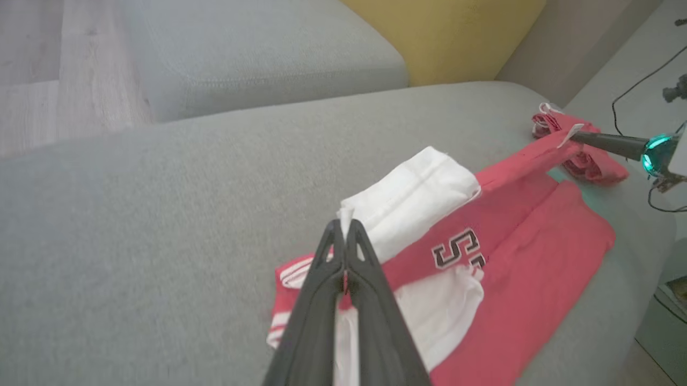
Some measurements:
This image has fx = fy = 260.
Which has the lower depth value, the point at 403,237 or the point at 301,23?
The point at 403,237 is closer.

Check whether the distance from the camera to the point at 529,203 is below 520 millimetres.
yes

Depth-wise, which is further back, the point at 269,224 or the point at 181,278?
That would be the point at 269,224.

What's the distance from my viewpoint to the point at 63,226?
The depth is 205 millimetres.

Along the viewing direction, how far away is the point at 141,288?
About 189 millimetres from the camera.

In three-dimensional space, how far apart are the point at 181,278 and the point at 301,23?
Somewhere around 558 millimetres.

